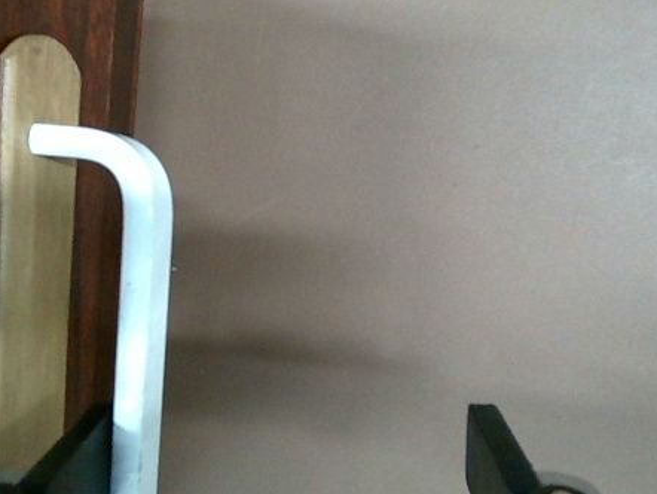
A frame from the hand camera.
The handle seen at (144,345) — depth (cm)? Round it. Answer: 14
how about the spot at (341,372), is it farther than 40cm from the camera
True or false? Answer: False
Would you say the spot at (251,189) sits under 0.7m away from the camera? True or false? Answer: True
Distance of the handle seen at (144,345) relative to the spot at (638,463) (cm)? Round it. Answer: 23
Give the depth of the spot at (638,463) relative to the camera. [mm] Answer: 263
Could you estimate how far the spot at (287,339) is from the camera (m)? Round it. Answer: 0.29
